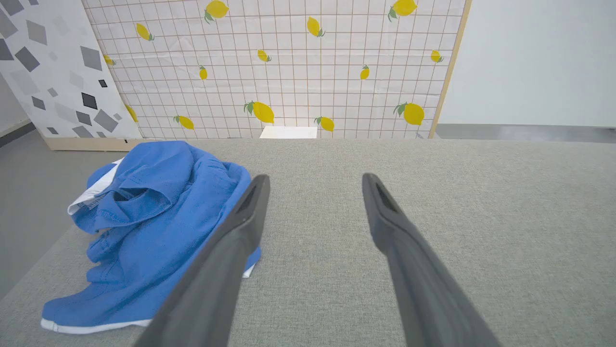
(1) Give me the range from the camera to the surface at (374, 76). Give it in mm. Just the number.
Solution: 824
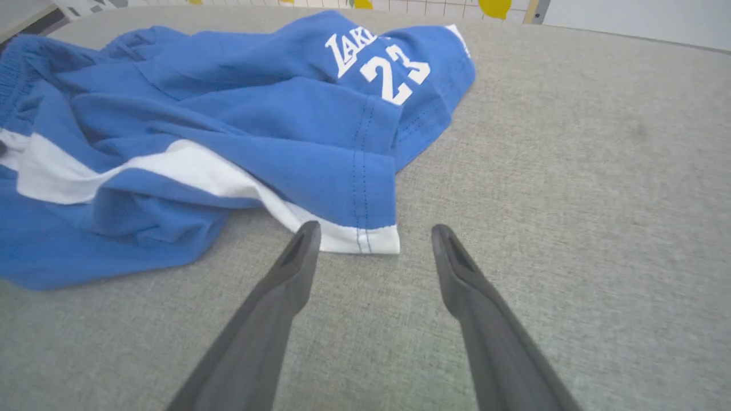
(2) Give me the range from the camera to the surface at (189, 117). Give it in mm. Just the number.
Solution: 157
